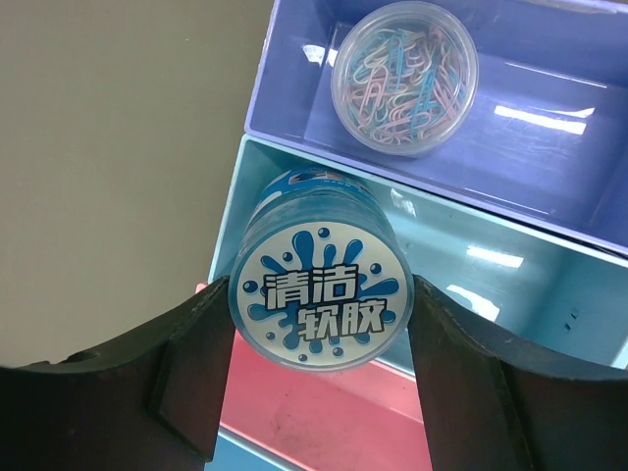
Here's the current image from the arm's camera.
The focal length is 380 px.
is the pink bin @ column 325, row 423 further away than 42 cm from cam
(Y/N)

N

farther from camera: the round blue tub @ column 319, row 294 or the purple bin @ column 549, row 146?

The purple bin

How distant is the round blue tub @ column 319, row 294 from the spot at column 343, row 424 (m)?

~0.131 m

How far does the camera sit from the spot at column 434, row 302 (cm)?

~11.2 cm

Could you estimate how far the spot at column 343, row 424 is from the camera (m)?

~0.221 m

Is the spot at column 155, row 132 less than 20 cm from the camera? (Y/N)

N

